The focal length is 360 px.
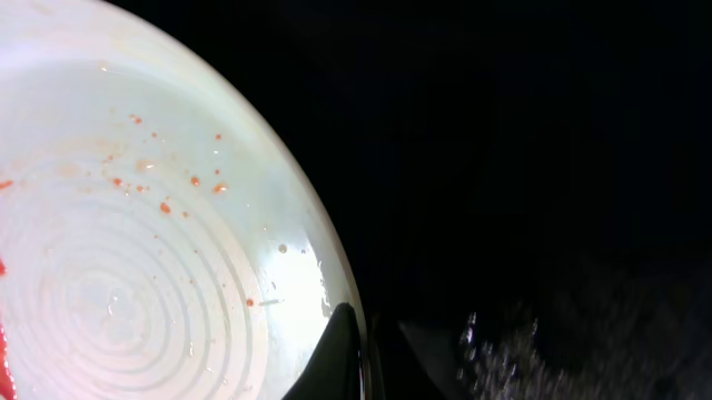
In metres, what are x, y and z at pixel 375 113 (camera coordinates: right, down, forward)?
(0.006, -0.021, 0.091)

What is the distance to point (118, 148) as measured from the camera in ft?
0.35

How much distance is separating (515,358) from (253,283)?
0.08 metres

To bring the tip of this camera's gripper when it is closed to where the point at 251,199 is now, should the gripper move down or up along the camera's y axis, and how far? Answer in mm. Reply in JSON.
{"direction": "up", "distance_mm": 35}

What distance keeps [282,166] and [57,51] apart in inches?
3.02

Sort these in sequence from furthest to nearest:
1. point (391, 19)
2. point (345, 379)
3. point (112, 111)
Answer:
point (112, 111), point (391, 19), point (345, 379)

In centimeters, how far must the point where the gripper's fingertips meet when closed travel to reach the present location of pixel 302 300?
1.9

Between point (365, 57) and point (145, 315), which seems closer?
point (365, 57)

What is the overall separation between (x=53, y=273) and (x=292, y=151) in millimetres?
97

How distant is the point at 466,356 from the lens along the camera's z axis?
0.326 feet

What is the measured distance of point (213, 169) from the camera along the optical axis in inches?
4.06

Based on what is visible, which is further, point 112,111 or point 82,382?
point 82,382

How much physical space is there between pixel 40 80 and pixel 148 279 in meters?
0.07

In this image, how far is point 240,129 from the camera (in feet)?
0.33

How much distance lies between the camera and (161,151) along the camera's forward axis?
0.10 meters

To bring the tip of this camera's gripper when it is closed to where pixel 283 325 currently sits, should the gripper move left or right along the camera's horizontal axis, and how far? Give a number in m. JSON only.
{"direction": "left", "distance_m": 0.021}

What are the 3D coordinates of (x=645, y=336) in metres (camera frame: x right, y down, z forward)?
(0.073, 0.034, 0.089)

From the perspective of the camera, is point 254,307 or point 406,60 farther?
point 254,307

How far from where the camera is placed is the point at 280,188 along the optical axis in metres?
0.10

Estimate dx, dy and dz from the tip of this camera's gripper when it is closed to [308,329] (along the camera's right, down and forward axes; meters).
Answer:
(-0.013, 0.004, 0.012)

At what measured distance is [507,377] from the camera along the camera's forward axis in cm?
9.8

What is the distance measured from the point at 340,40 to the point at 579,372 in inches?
4.16

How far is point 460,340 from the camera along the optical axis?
99 millimetres

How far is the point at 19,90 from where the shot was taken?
111mm

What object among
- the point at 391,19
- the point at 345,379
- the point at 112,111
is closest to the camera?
the point at 345,379

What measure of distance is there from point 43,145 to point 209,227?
0.200 ft

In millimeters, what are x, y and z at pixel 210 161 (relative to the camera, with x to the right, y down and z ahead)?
(-41, -11, 103)
